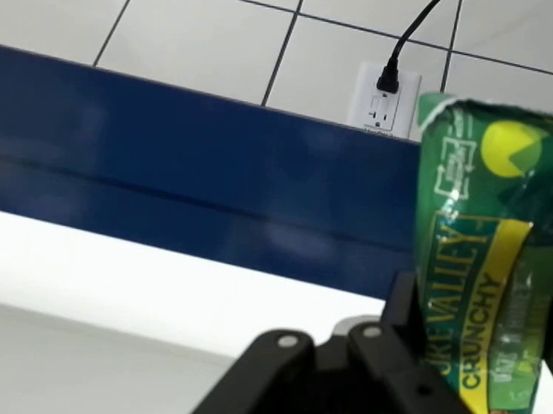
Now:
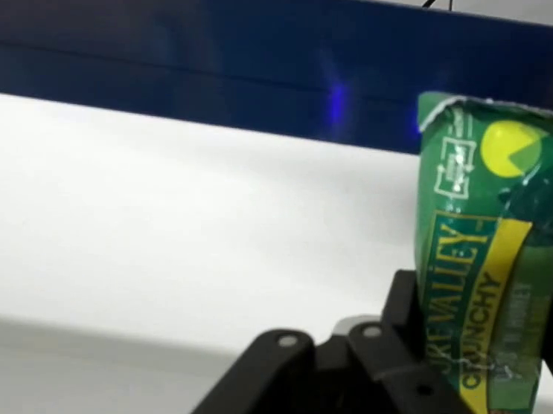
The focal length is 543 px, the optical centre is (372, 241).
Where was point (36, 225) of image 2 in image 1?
[46, 273]
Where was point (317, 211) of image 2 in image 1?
[283, 306]
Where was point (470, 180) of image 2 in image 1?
moved
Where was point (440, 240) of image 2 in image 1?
moved
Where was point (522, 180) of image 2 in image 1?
moved
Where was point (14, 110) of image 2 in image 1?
[28, 224]
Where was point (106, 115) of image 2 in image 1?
[104, 239]
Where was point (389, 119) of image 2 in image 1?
[342, 257]
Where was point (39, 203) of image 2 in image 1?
[48, 264]
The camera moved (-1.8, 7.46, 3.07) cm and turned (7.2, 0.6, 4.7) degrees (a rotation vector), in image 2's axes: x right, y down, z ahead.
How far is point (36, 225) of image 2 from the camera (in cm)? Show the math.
Same point in image 1: (46, 273)
Lens distortion: small
Without the rotation = (46, 273) rotated by (-7.2, -0.6, -4.7) degrees = (39, 370)
Shift in y = 370 - 225 = 145 px
Pixels from centre = 370 - 241 = 129 px
Depth = (focal length * move down - pixels from centre * move ahead) / shift = (543 * 7.46 - 129 * 3.07) / 145 = (4050.78 - 396.03) / 145 = 3654.75 / 145 = 25.2 cm
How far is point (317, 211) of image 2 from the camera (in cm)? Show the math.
Same point in image 1: (283, 306)
Lens distortion: small
Without the rotation = (283, 306) rotated by (-7.2, -0.6, -4.7) degrees = (284, 384)
Shift in y = 384 - 211 = 173 px
Pixels from centre = 384 - 241 = 143 px
Depth = (focal length * move down - pixels from centre * move ahead) / shift = (543 * 7.46 - 143 * 3.07) / 173 = (4050.78 - 439.01) / 173 = 3611.77 / 173 = 20.9 cm
